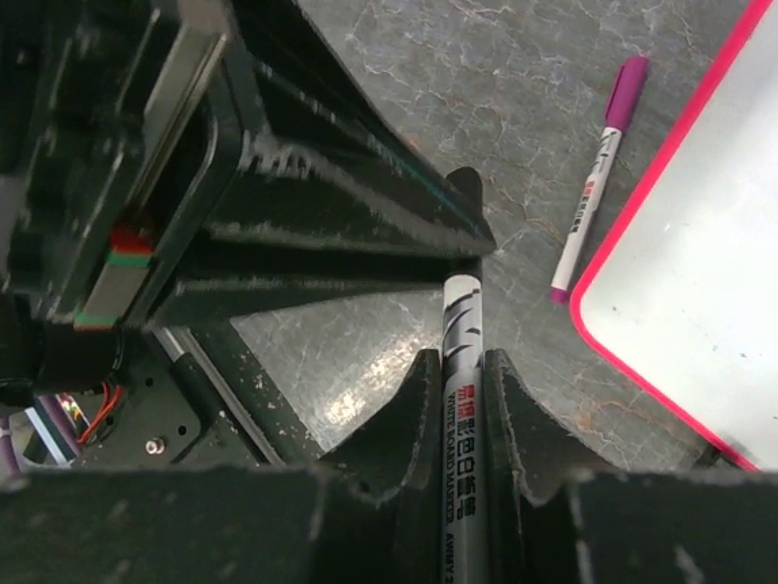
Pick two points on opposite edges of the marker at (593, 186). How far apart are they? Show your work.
Real size ≈ 14.1 cm
Opposite edges: (555, 302), (637, 56)
Size in the image = √((637 - 555)² + (302 - 56)²) = 259 px
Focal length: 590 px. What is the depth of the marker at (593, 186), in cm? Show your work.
Depth = focal length × real size / size in the image = 590 × 14.1 / 259 = 32.1 cm
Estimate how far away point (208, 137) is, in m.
0.087
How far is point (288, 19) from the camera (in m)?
0.131
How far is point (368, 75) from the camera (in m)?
0.366
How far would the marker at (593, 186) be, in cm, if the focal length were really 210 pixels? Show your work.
Depth = focal length × real size / size in the image = 210 × 14.1 / 259 = 11.4 cm
